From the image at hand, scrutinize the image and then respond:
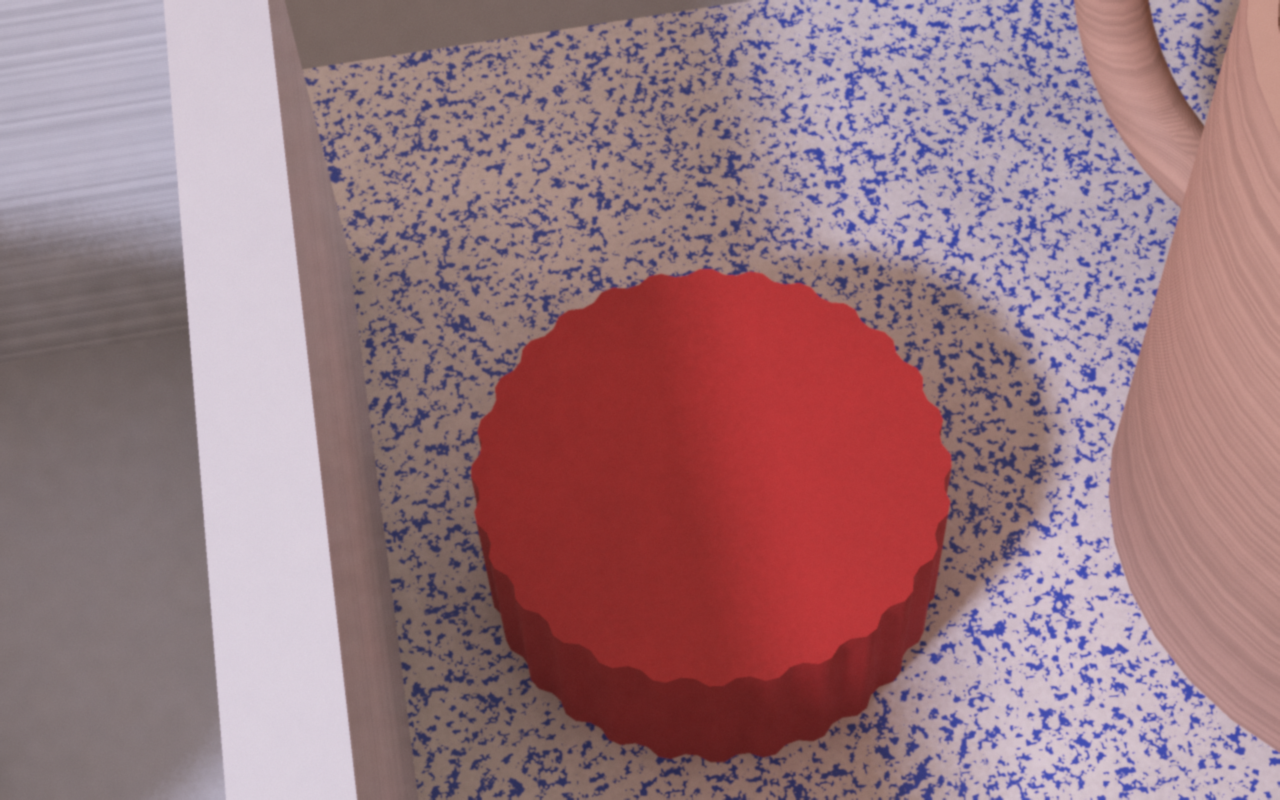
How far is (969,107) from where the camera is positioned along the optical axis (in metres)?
0.336

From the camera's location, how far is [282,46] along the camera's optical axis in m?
0.263

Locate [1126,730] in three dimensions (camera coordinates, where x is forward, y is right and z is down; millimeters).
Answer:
(282, 62, 42)

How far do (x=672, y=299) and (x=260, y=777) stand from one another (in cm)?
10.8

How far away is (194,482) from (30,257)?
37mm

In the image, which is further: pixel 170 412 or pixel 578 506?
pixel 170 412

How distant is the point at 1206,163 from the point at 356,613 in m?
0.103

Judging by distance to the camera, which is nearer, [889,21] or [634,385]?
[634,385]

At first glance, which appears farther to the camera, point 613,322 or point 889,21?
point 889,21

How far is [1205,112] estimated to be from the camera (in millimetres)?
334

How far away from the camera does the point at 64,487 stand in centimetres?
30.3

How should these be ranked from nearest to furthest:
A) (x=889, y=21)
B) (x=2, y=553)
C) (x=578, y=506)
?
1. (x=578, y=506)
2. (x=2, y=553)
3. (x=889, y=21)

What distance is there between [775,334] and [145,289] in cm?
8.8

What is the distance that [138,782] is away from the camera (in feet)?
0.918

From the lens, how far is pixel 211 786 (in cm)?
27.9

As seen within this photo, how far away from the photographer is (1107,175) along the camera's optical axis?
1.076 feet

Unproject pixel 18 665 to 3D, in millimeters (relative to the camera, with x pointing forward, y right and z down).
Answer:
(289, -81, 35)

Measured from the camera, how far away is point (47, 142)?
277 millimetres

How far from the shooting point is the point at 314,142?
0.955 feet

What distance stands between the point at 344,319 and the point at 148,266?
0.100ft

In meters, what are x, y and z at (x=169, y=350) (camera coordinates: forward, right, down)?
(0.314, -0.067, -0.007)

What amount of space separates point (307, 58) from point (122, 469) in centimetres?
7.8

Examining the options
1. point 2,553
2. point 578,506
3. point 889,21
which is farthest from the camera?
point 889,21
